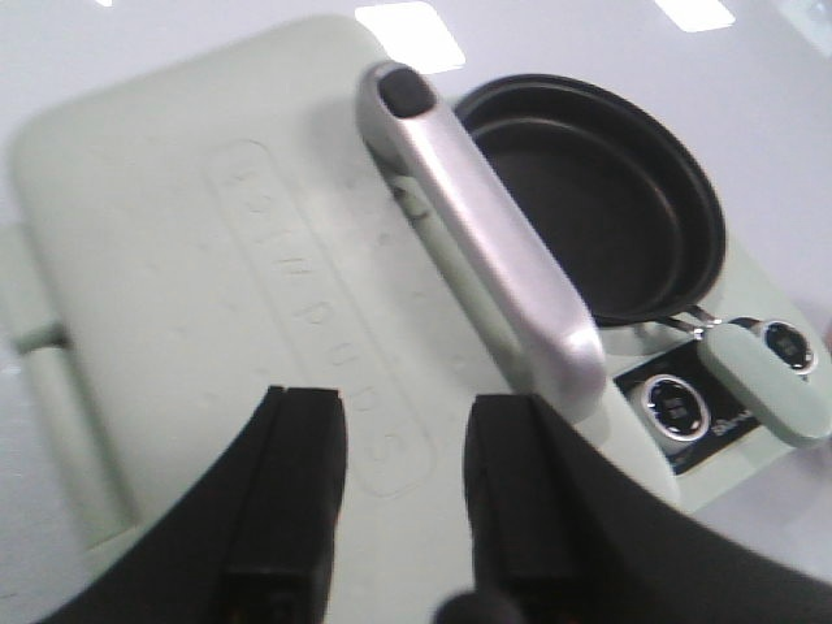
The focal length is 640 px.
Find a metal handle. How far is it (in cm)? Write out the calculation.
Pixel: (408, 126)
Opposite edges: (370, 68), (597, 401)
Span in the image = √((597 − 370)² + (401 − 68)²) = 403 px
Physical span ≈ 14.4 cm
Distance = focal length × physical span ÷ span in the image = 640 × 14.4 ÷ 403 = 22.9 cm
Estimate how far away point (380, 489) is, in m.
0.207
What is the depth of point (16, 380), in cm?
31.0
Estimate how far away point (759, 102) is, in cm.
58.0
